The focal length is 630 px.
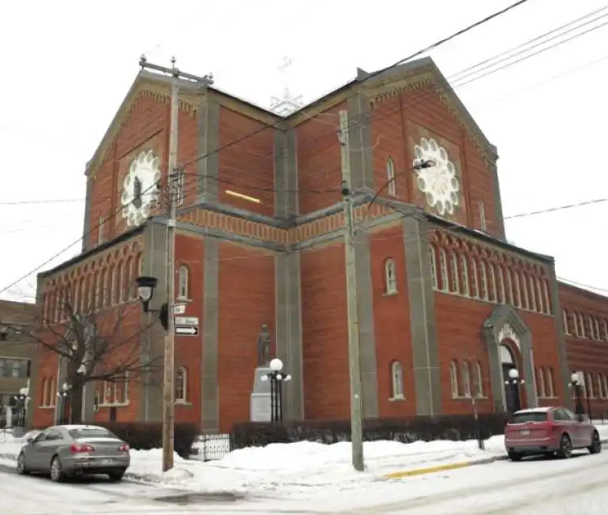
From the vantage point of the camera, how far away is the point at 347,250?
57.0ft

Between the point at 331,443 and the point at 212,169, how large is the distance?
54.2ft

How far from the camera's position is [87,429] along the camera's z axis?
16762mm

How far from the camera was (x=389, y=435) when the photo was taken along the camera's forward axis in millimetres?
23979

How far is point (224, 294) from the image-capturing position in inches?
1273

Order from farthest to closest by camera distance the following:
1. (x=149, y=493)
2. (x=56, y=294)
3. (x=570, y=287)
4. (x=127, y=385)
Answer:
(x=570, y=287), (x=56, y=294), (x=127, y=385), (x=149, y=493)

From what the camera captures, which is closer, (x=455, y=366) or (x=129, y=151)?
(x=455, y=366)

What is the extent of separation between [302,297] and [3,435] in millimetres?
25765

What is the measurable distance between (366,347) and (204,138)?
14.1m

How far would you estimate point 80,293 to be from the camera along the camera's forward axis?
35.5m

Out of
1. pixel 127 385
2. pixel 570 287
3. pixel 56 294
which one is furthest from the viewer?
pixel 570 287

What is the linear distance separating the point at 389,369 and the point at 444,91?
1915 cm

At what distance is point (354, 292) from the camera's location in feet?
56.4

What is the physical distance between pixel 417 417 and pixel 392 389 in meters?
3.68

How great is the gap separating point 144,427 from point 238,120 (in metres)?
19.2

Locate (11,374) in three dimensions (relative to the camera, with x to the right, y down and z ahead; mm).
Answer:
(-28359, 11359, 61196)

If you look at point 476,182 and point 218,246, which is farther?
point 476,182

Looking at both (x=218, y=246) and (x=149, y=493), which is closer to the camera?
(x=149, y=493)

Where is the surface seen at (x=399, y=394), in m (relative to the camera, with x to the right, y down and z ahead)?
(4.46, 6.35, 29.34)

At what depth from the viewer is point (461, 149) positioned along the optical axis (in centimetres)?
4000

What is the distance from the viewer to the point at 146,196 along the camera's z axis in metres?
37.3

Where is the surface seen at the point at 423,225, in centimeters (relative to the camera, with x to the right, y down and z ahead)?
(572, -154, 3029)

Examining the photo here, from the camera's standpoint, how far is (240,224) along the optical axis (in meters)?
34.2
